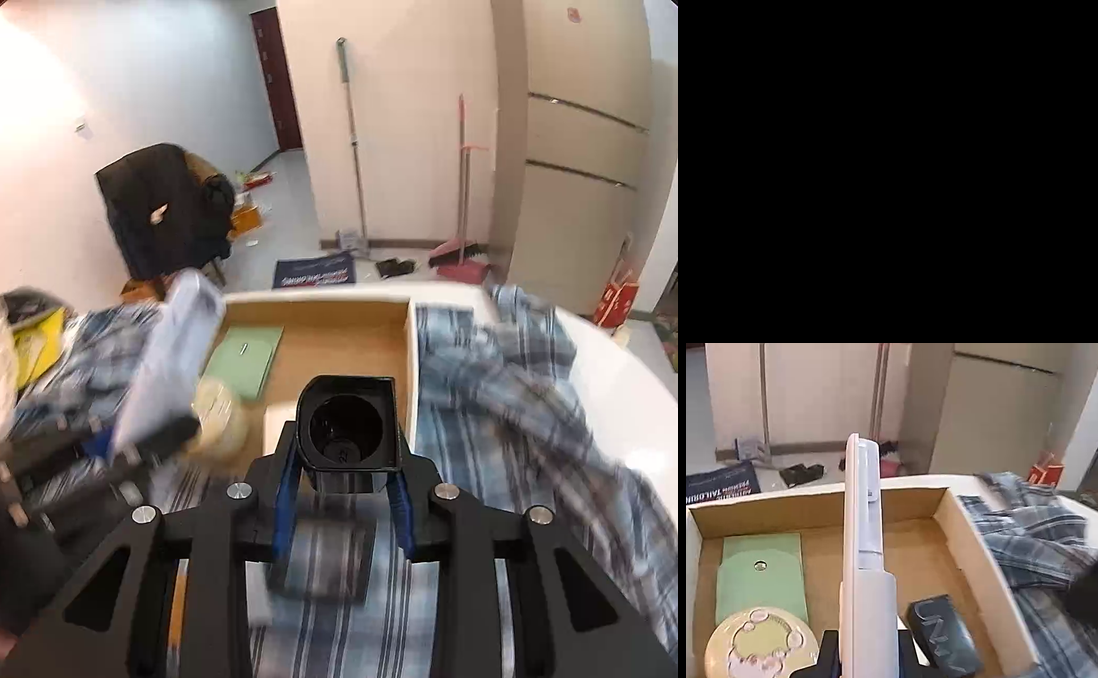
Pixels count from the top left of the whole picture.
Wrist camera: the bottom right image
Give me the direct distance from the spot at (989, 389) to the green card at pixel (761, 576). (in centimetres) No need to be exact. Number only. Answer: 120
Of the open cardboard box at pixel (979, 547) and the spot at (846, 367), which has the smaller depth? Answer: open cardboard box at pixel (979, 547)
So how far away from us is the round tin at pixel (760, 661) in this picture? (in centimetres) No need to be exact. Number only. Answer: 17
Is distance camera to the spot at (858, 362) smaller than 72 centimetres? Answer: No
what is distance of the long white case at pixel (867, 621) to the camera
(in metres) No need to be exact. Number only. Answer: 0.09
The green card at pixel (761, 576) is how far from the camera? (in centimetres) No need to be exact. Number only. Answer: 26
